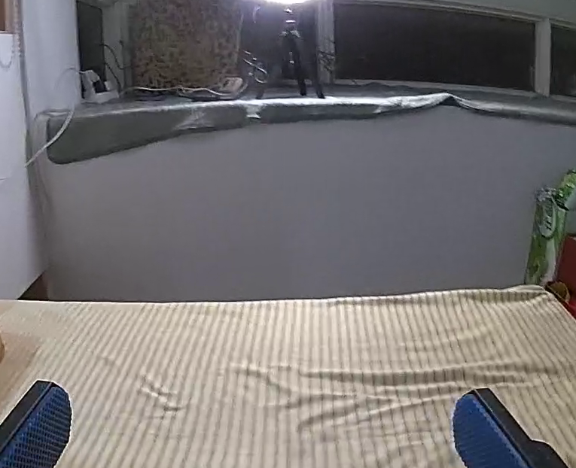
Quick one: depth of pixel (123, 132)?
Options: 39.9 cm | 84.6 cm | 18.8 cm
84.6 cm
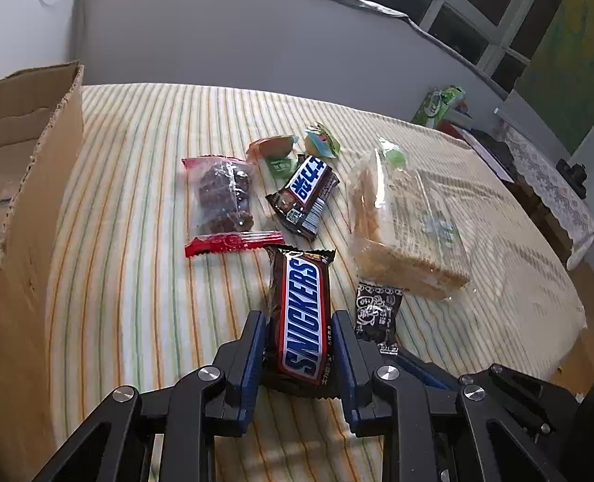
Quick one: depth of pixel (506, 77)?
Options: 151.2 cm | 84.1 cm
151.2 cm
